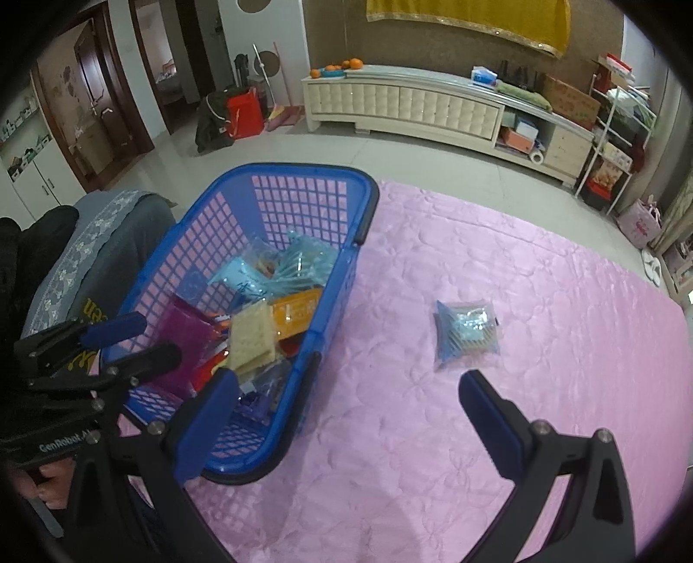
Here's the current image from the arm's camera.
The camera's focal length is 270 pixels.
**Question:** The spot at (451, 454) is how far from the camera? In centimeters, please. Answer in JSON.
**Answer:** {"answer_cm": 20.5}

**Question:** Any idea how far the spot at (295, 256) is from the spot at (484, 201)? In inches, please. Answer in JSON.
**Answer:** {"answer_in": 43.6}

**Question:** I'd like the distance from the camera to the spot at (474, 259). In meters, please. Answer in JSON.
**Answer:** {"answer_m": 0.325}

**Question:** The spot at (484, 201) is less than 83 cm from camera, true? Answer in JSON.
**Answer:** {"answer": false}

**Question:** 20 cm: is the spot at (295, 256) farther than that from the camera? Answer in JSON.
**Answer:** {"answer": true}

